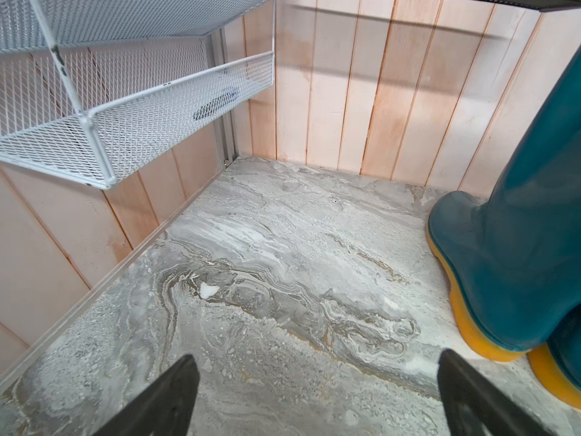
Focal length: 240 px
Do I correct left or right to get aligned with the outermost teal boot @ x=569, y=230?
right
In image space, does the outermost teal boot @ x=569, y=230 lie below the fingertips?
no
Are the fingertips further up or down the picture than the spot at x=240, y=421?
up
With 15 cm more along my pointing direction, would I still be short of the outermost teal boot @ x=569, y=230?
no
